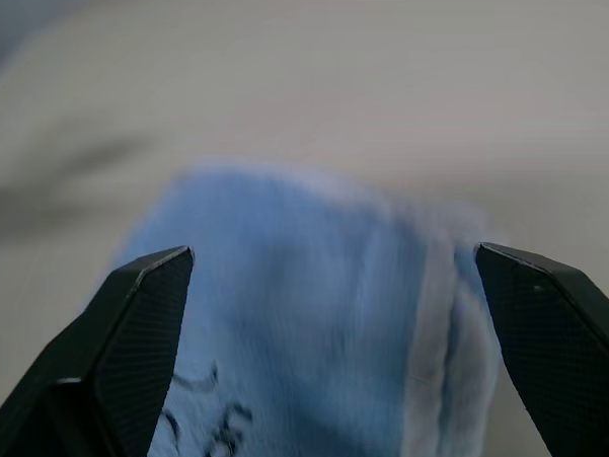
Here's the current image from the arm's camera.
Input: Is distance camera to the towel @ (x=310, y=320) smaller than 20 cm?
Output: Yes
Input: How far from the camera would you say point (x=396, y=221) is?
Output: 15.2 cm
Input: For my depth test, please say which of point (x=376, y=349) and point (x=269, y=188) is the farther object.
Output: Point (x=269, y=188)
